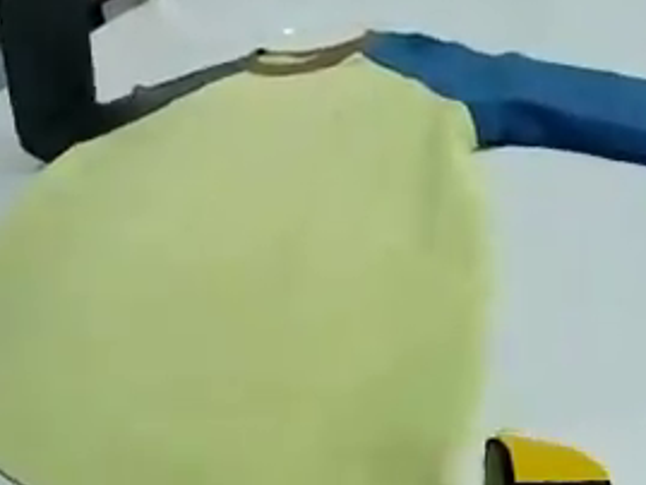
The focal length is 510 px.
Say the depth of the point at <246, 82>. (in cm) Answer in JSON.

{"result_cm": 44.6}

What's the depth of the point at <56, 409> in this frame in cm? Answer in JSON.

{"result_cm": 19.2}

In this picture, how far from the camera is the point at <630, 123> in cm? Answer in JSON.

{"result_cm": 24.8}

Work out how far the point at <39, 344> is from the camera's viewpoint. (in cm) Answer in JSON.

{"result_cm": 22.8}

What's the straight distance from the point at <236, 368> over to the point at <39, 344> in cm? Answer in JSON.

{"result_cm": 11.3}

